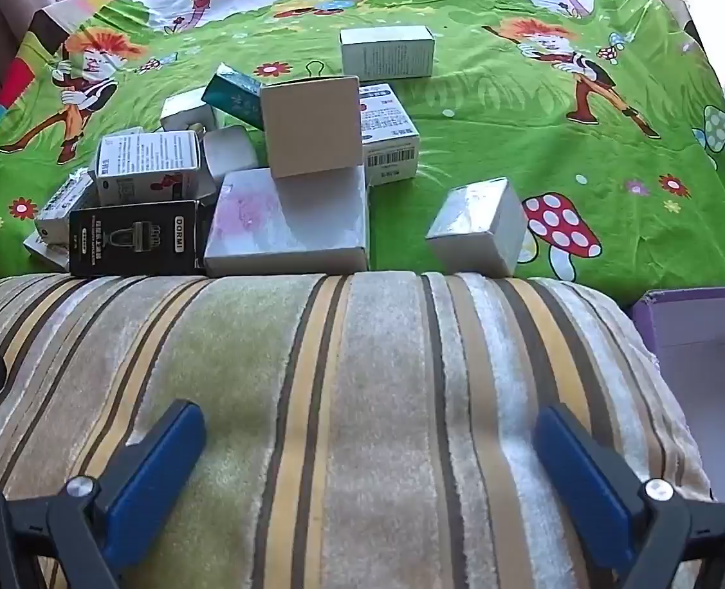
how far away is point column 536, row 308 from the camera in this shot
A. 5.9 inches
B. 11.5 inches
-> A
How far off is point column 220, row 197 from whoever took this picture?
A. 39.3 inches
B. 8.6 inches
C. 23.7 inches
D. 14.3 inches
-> B
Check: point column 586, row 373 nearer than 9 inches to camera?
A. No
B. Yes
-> B
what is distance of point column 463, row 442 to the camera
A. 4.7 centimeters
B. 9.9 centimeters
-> B
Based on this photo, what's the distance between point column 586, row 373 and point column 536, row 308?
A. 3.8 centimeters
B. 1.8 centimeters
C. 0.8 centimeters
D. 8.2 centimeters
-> A
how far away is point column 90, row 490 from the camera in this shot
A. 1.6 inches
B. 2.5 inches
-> B
